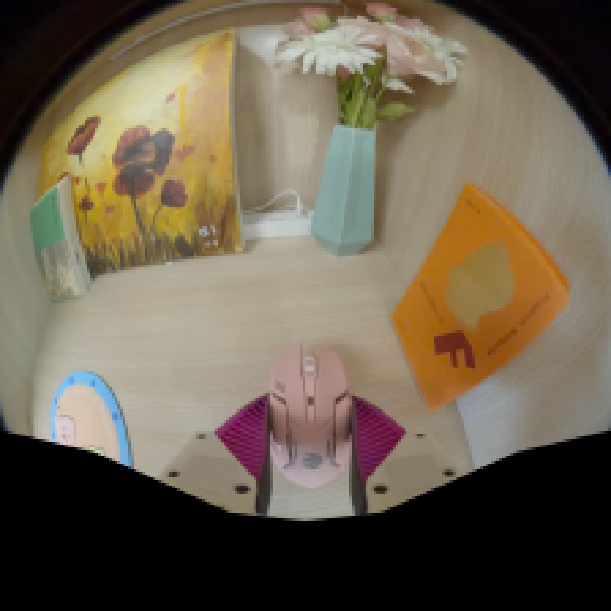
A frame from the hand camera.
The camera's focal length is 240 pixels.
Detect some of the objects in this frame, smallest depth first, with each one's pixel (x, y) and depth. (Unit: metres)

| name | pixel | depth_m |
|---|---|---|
| orange book | [486, 287] | 0.144 |
| teal vase | [345, 203] | 0.282 |
| white power strip | [279, 222] | 0.380 |

